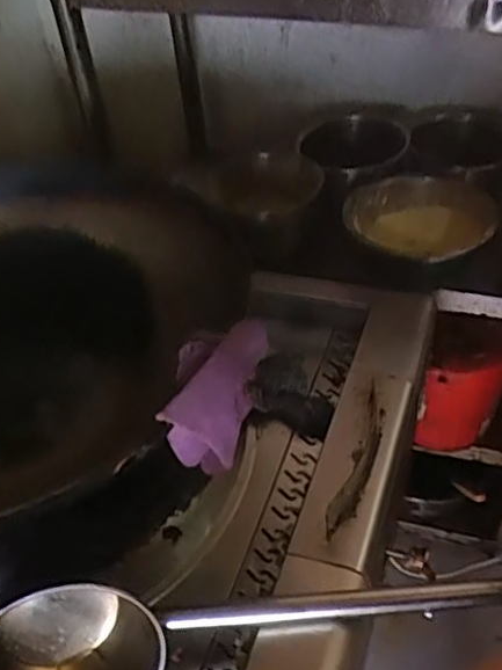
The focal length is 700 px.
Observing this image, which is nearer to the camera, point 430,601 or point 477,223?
point 430,601

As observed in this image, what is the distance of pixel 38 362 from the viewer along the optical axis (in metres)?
0.823

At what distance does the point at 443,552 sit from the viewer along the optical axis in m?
1.477

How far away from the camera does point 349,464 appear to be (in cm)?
71.0

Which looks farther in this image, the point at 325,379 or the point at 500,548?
the point at 500,548

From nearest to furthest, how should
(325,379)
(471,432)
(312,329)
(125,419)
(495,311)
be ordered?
(125,419)
(325,379)
(312,329)
(495,311)
(471,432)

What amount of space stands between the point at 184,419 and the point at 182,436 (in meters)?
0.030

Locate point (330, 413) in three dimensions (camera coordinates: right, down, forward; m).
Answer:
(0.093, 0.091, 0.804)

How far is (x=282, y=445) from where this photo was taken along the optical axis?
0.807 metres

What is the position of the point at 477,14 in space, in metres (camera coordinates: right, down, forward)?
(0.253, -0.355, 0.809)

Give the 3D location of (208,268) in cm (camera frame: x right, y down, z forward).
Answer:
(-4.6, -7.0, 77.7)

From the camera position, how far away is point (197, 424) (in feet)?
1.675

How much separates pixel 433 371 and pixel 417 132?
0.434 meters

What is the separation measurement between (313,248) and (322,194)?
0.546ft

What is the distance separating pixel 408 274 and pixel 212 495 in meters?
0.472

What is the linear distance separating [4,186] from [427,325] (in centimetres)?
55.3

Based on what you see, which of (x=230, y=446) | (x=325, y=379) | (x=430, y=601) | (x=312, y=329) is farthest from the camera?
(x=312, y=329)

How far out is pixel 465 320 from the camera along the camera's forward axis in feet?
3.631

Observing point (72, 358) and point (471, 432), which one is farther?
point (471, 432)

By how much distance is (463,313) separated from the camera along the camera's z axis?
1097mm

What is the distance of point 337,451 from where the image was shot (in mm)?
725

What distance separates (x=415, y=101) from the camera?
1.322 meters

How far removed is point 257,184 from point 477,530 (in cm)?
85.3
